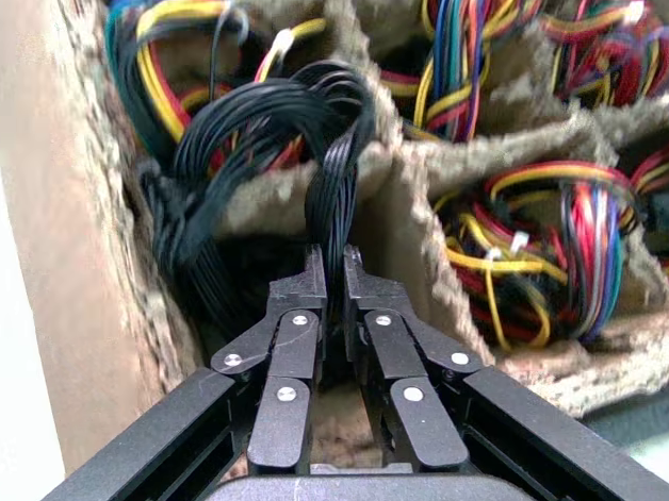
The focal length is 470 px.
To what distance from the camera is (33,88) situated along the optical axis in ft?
0.500

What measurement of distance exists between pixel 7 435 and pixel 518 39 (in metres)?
0.452

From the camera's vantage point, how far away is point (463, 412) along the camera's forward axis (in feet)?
0.314

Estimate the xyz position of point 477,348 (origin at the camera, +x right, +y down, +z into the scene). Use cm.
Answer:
(4.9, 3.4, 16.3)

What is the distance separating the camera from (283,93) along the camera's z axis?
14.8 centimetres

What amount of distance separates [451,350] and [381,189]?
0.093 metres

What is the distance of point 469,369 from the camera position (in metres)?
0.097

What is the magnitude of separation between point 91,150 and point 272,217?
5.9cm

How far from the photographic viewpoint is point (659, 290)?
19.9 centimetres

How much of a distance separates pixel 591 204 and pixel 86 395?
0.625 ft

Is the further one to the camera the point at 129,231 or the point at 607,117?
the point at 607,117

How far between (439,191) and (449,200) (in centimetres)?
2.2

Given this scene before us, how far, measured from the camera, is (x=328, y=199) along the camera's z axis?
149mm

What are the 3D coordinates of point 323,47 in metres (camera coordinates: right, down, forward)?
(-0.005, -0.083, 0.190)

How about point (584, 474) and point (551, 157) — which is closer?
point (584, 474)

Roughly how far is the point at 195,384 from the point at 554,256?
142 mm

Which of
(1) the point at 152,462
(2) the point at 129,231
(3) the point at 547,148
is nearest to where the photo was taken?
(1) the point at 152,462

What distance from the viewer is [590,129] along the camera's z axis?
0.678 ft

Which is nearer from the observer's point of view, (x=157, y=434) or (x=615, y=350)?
(x=157, y=434)

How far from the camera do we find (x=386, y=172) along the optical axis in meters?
0.179

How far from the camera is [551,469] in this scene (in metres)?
0.080

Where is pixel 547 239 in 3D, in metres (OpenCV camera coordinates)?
(0.083, -0.004, 0.188)

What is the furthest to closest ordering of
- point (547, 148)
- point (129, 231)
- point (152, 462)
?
point (547, 148), point (129, 231), point (152, 462)
